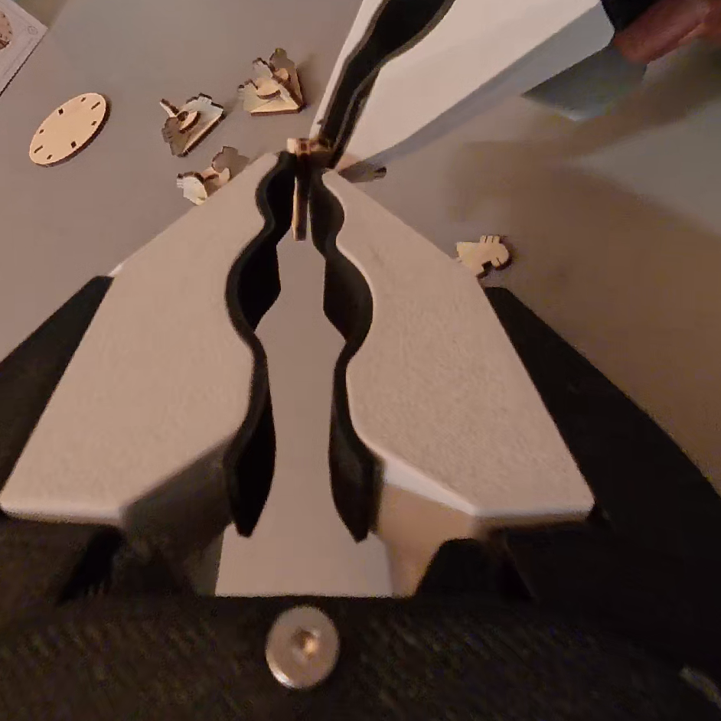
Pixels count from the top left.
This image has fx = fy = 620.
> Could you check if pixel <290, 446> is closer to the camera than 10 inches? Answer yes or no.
yes
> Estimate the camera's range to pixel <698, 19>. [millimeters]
I'd estimate 121 millimeters.
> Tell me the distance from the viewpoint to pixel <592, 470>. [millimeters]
Depth: 75 millimeters.
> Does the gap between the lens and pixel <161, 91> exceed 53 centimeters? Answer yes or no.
no
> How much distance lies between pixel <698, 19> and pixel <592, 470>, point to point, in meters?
Best guess: 0.104 meters.
